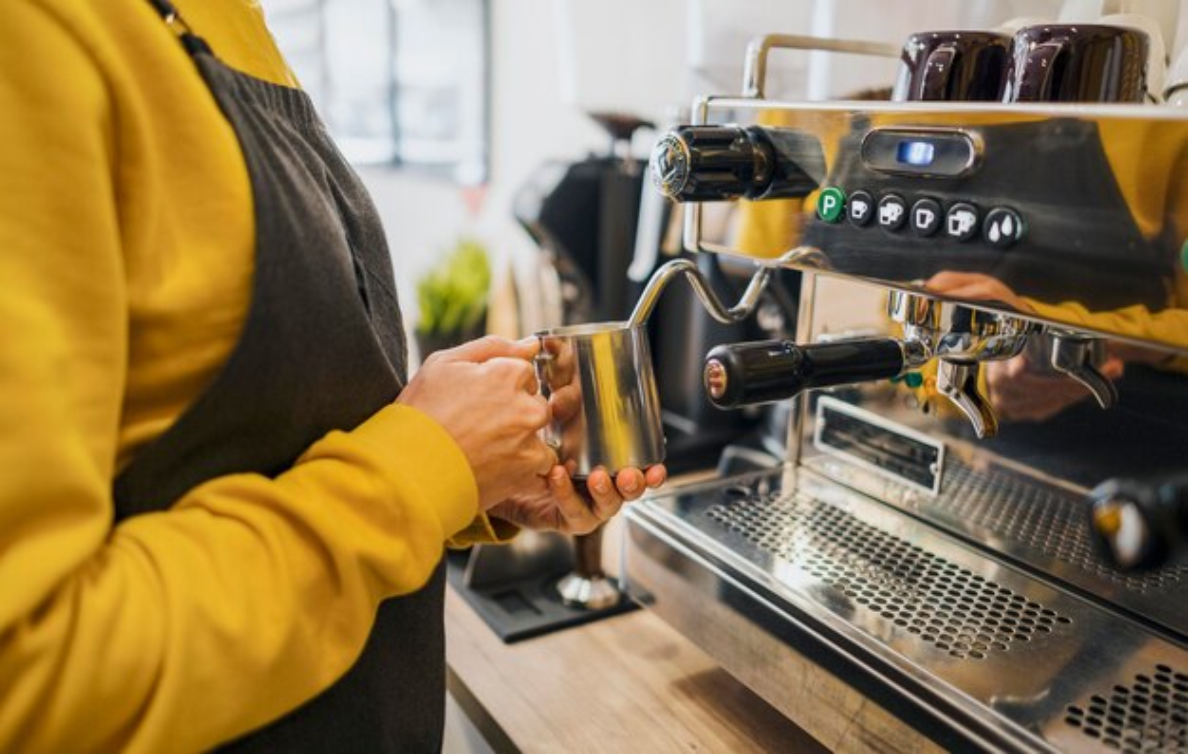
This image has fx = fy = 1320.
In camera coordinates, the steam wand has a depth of 92.0 cm.
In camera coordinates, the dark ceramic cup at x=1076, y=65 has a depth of 78.3 cm.
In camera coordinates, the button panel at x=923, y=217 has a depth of 79.4 cm.
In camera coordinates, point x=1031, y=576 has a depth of 97.8 cm.
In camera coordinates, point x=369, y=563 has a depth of 71.8 cm.
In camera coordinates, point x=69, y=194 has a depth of 63.9 cm.
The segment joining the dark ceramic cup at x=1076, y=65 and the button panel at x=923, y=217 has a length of 12.6 cm.
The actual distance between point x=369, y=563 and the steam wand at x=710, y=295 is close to 32.8 cm.
